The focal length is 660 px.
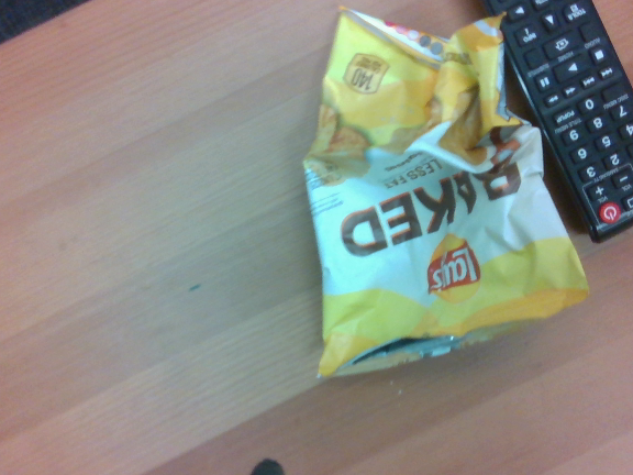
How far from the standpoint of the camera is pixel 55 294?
31.2 cm

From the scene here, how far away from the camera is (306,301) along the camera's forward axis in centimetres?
31.5

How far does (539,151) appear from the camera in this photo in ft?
0.905

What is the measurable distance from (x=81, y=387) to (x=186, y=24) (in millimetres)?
177

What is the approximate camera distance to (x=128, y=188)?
313 millimetres

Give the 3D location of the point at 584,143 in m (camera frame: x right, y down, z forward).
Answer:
(0.117, -0.041, 0.296)

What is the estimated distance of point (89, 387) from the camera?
0.313m

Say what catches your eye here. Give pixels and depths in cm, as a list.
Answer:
- long black plastic remote (584, 98): 29.5 cm

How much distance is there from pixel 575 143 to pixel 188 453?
22.5 centimetres

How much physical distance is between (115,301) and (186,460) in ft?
0.266

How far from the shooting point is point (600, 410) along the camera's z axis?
0.317 metres

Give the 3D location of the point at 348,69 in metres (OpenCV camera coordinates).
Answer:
(0.015, -0.077, 0.305)

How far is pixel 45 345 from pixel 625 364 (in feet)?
0.891

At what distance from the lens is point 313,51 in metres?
0.315

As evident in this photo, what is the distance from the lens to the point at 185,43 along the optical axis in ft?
1.029
